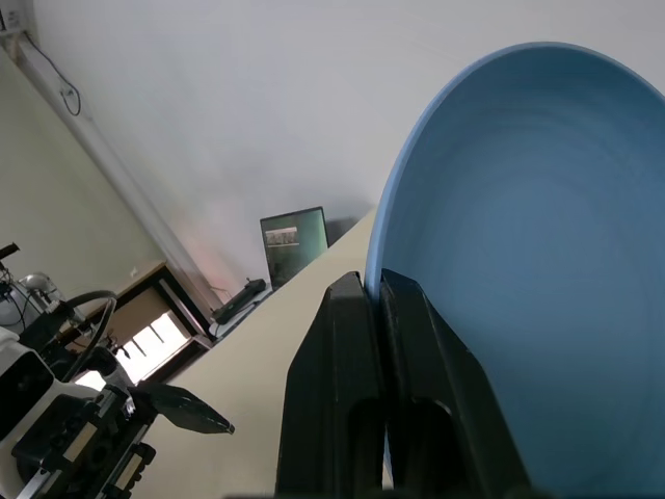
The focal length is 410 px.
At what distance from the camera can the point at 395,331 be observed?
73 mm

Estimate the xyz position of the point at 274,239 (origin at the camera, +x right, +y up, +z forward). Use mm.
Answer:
(-141, 31, 1108)

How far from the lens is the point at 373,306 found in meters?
0.08

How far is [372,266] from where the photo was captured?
0.09 m

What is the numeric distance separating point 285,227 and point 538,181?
93.8cm

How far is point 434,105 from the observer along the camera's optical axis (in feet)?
0.36

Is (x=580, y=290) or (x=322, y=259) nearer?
(x=580, y=290)

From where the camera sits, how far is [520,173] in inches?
5.51

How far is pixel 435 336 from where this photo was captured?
71 mm

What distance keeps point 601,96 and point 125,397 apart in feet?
0.90

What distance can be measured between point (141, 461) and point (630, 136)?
29.4 cm

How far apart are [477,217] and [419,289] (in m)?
0.06

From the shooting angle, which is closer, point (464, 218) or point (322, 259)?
point (464, 218)

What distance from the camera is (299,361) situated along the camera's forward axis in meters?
0.07

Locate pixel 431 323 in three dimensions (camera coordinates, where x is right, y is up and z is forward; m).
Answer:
(0.018, -0.013, 0.073)

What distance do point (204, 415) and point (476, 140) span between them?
0.19m

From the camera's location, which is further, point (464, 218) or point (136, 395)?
point (136, 395)

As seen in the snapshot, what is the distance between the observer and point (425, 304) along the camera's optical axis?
77mm

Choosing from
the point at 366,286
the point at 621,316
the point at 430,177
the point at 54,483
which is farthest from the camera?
the point at 54,483

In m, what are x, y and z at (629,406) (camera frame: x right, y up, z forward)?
(0.106, -0.055, 0.145)

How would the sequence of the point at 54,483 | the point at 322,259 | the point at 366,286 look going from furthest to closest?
the point at 322,259
the point at 54,483
the point at 366,286

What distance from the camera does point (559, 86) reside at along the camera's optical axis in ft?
0.45
